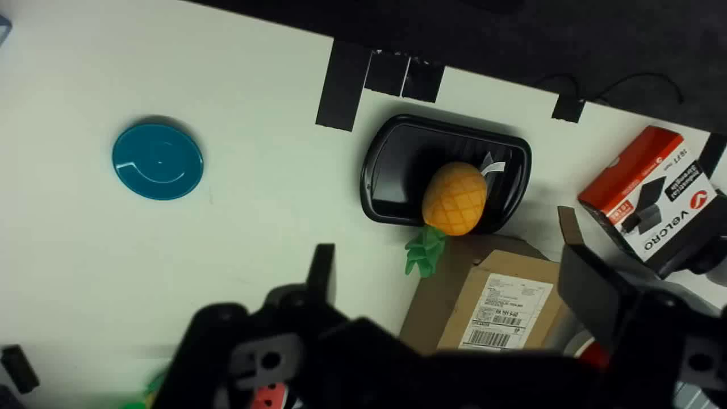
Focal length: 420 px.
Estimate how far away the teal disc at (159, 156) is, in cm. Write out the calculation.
Physical size: about 9.8 cm
Edges: (138, 194), (177, 127)
Apparent size = sqrt((177 - 138)^2 + (194 - 127)^2) = 78 px
Distance = focal length * physical size / apparent size = 420 * 9.8 / 78 = 52.8 cm
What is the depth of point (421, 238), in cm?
60.4
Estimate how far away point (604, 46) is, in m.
1.450
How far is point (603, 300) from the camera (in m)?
0.130
